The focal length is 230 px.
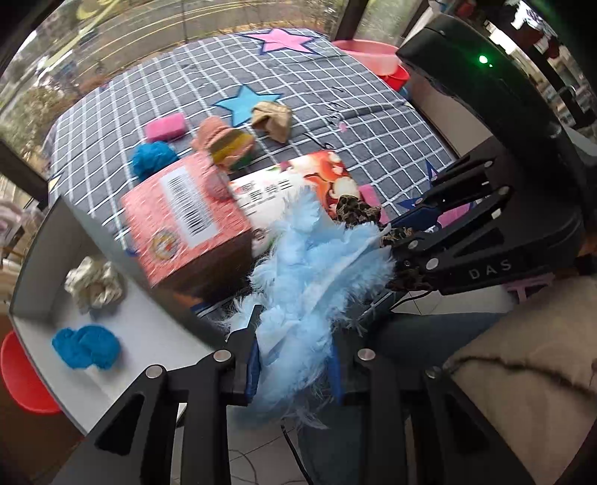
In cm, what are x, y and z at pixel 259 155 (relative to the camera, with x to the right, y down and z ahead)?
(-5.0, -15.2, 32.7)

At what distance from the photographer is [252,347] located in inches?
3.25

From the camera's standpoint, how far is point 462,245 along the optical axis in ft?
0.26

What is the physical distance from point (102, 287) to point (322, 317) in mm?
296

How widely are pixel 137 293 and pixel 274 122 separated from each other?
1.005ft

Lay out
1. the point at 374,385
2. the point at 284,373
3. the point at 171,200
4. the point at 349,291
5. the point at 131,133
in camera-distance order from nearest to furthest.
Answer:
the point at 374,385 < the point at 284,373 < the point at 349,291 < the point at 171,200 < the point at 131,133

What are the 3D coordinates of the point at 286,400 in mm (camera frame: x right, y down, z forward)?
(-3, 61, 83)

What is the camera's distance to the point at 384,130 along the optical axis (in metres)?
0.39

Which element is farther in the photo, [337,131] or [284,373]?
[337,131]

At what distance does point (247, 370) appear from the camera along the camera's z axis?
0.07 metres

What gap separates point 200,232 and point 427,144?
50.3 cm

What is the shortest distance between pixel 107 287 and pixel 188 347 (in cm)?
13.6

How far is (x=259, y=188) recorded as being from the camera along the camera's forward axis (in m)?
0.24

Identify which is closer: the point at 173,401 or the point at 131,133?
the point at 173,401

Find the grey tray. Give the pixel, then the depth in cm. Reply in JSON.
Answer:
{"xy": [157, 336], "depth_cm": 24.1}

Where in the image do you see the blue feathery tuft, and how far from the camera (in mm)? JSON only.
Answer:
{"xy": [317, 272], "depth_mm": 101}

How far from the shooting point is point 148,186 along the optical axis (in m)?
0.14

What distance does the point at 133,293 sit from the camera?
0.25 metres

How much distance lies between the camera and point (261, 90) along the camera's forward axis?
36.5 cm
